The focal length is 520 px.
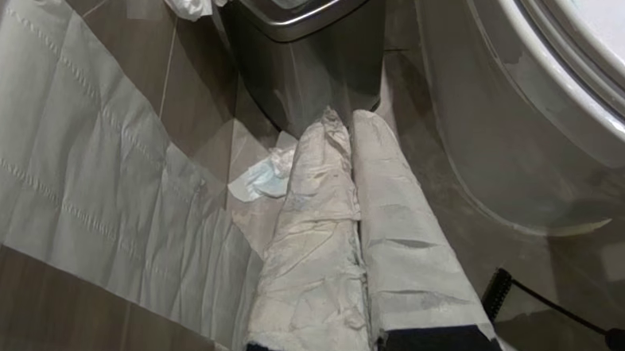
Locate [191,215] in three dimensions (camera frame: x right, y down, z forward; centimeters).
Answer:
(-8.3, 2.8, 35.2)

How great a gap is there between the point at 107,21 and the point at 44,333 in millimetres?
250

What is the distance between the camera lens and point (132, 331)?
0.471m

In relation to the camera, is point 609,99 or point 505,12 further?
point 505,12

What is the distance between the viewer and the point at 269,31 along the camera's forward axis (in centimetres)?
56.1

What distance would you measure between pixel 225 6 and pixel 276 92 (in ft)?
0.447

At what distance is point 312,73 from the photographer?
2.108ft

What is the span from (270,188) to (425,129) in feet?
0.858

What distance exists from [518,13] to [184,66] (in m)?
0.382

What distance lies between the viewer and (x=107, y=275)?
23.6 centimetres

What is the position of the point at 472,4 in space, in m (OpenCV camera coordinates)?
(0.141, -0.152, 0.455)

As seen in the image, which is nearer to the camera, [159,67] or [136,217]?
[136,217]

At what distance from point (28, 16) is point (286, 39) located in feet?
1.320

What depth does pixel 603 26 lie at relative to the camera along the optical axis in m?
0.336

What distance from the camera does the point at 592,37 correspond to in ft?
1.100

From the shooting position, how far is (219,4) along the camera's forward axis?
1.980 feet

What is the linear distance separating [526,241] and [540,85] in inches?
15.07

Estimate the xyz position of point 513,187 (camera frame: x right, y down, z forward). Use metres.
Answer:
(0.258, 0.015, 0.672)

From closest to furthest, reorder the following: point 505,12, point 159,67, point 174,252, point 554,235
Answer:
point 174,252, point 505,12, point 159,67, point 554,235

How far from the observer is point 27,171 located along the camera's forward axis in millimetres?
178

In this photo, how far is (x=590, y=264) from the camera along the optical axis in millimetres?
686

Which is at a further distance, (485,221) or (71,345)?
(485,221)

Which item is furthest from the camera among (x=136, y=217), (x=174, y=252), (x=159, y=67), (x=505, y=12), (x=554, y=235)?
(x=554, y=235)
